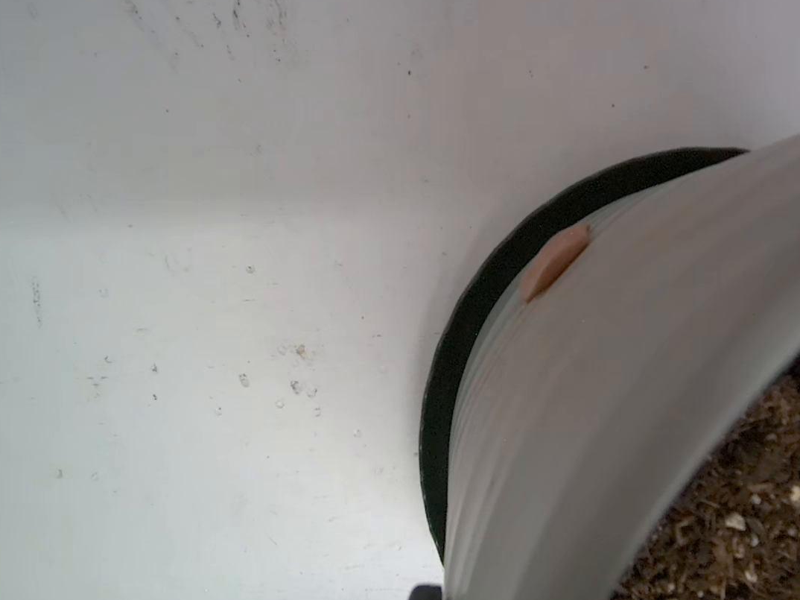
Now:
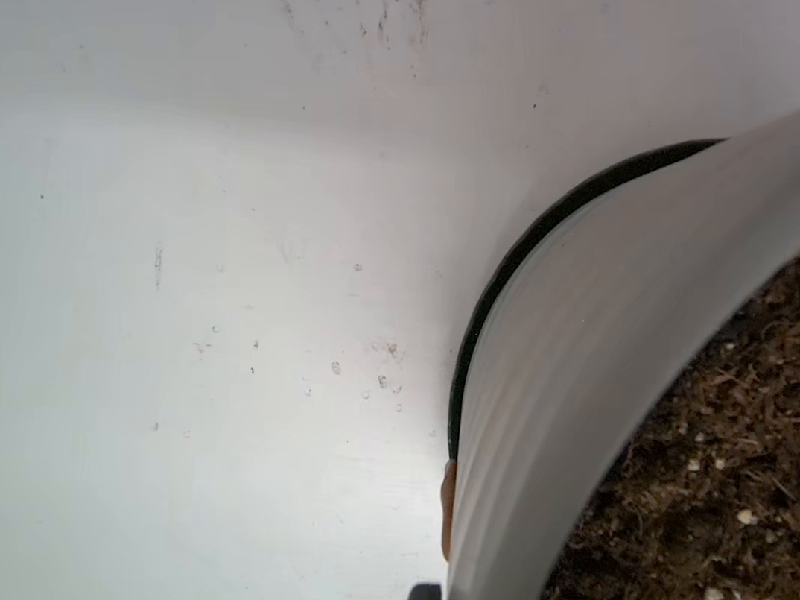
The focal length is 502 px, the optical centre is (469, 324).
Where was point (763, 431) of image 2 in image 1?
moved
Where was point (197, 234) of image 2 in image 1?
[73, 261]
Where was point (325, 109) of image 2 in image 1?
[190, 109]
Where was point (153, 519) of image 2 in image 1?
[71, 574]
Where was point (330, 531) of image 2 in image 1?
[264, 555]
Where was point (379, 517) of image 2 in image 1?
[315, 532]
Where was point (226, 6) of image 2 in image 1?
[68, 16]
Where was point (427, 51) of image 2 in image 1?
[288, 32]
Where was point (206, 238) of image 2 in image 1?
[83, 264]
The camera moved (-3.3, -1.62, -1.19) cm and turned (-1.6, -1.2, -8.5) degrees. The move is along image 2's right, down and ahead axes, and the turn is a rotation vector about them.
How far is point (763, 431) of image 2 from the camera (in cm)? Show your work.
In image 1: it moved, so can't triangulate
Estimated depth ≈ 14.3 cm
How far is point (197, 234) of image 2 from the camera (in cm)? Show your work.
In image 1: (73, 261)
Lens distortion: small
Without the rotation = (73, 261) rotated by (1.6, 1.2, 8.5) degrees = (102, 191)
Parallax in x = 102 - 197 = -95 px
Pixels from centre = 102 - 469 = -367 px
Depth = (focal length * move right - pixels from centre * move ahead) / parallax = (502 * (-3.3) - (-367) * (-1.19)) / (-95) = (-1656.6 - 436.73) / (-95) = -2093.33 / (-95) = 22.0 cm
